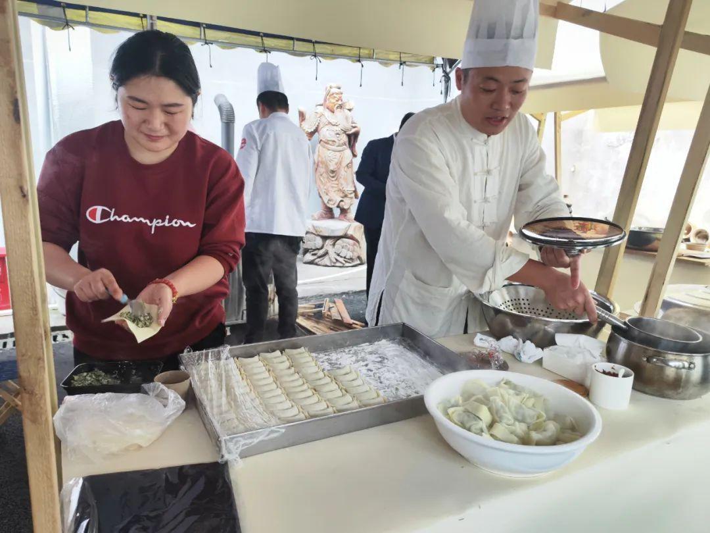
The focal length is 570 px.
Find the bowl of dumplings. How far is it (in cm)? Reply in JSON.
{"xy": [512, 421], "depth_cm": 106.6}
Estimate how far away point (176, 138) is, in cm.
161.2
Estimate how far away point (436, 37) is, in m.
2.452
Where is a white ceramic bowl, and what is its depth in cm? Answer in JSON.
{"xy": [505, 450], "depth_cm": 95.7}
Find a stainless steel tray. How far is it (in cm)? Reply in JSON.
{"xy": [348, 417], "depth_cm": 111.9}
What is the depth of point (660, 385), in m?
1.299
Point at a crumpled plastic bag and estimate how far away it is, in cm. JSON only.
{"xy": [115, 420], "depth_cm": 106.9}
